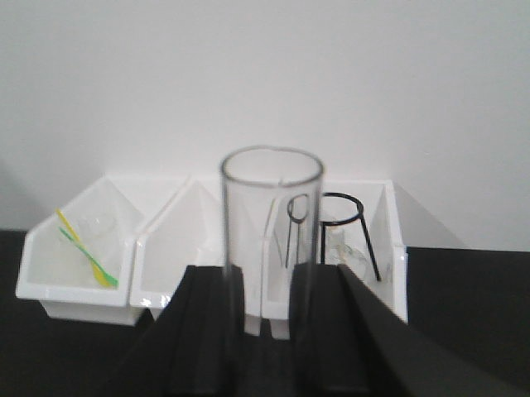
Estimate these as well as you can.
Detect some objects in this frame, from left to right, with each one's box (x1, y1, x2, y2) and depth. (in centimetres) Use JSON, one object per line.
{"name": "white plastic bin", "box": [16, 176, 186, 325], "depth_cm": 59.4}
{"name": "yellow plastic stick", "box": [55, 208, 113, 287], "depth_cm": 58.8}
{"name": "white plastic bin", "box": [130, 178, 223, 318], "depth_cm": 61.6}
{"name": "clear glass object", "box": [221, 146, 323, 339], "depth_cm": 9.9}
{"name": "black wire stand", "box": [320, 192, 381, 281], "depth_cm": 48.6}
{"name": "clear glass object", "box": [320, 194, 371, 280], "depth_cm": 51.3}
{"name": "white plastic bin", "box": [323, 180, 408, 322], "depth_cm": 60.3}

